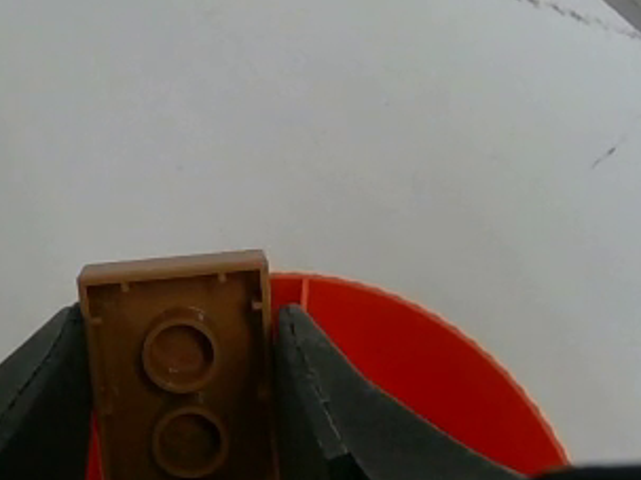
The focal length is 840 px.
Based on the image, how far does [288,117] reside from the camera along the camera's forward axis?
386mm

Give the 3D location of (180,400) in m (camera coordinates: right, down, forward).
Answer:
(-0.025, 0.028, 0.145)

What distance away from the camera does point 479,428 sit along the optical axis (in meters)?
0.23

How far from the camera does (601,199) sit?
373mm

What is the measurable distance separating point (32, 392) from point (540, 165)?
0.32 metres

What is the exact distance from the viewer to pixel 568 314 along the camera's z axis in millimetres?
343

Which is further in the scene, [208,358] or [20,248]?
[20,248]

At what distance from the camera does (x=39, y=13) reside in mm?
413

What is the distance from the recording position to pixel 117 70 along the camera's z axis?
0.40 metres

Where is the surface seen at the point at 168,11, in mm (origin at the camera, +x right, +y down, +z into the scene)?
(-78, -116, 417)

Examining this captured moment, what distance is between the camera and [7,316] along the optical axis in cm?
32.4

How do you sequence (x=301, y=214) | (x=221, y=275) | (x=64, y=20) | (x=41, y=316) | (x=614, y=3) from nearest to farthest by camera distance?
1. (x=221, y=275)
2. (x=41, y=316)
3. (x=301, y=214)
4. (x=64, y=20)
5. (x=614, y=3)

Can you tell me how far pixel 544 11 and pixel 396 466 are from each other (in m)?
0.39

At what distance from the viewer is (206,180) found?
1.196 feet

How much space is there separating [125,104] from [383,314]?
0.20 m

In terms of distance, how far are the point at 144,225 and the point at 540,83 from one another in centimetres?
19.7

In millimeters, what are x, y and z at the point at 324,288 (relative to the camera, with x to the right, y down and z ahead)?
(1, 14, 239)

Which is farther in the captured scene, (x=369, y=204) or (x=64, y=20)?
(x=64, y=20)

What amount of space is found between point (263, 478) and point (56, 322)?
47 millimetres

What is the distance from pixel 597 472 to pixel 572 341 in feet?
1.03

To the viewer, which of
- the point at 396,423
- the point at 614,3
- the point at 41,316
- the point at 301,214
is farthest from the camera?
the point at 614,3

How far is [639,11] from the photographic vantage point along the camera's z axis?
1.481ft
